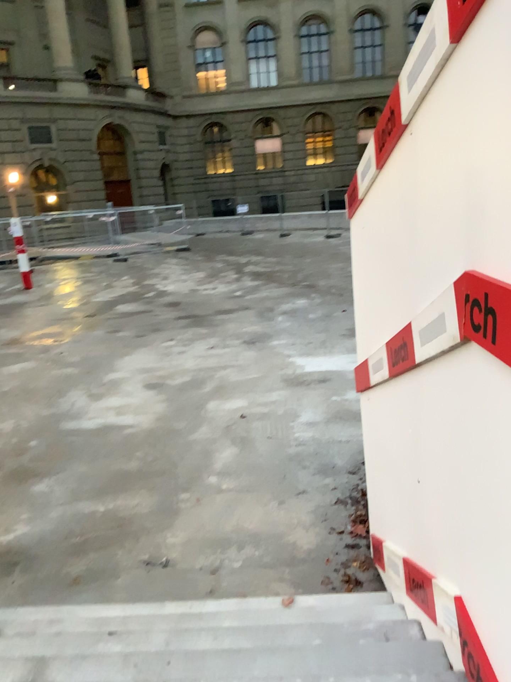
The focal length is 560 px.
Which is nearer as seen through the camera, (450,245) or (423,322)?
(450,245)

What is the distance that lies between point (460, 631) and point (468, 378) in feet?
2.27

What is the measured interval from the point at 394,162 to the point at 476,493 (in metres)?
1.18

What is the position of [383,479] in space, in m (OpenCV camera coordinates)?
(0.64, 0.72, 2.80)

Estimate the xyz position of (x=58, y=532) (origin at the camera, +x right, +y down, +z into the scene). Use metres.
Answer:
(-1.32, 1.34, 3.81)

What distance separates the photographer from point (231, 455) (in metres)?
4.65

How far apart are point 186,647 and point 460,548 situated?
1113 millimetres

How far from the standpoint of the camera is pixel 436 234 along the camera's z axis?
5.01 ft

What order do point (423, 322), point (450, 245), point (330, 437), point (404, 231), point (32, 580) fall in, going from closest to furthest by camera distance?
point (450, 245) < point (423, 322) < point (404, 231) < point (32, 580) < point (330, 437)

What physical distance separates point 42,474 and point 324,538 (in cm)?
236

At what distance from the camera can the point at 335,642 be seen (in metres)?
2.04

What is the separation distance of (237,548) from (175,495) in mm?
834

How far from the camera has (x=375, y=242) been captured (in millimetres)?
2410

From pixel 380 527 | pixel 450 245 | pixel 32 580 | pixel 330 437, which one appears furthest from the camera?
pixel 330 437

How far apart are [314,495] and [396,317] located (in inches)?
79.5

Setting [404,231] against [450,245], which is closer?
[450,245]

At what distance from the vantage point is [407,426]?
2074 millimetres

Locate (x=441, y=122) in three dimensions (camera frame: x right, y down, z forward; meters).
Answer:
(0.47, -0.52, 1.41)

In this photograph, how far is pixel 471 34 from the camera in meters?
1.18

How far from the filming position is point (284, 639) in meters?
2.08

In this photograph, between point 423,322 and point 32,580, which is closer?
point 423,322

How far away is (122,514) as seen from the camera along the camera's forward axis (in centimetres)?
397

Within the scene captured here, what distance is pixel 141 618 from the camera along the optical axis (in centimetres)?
234
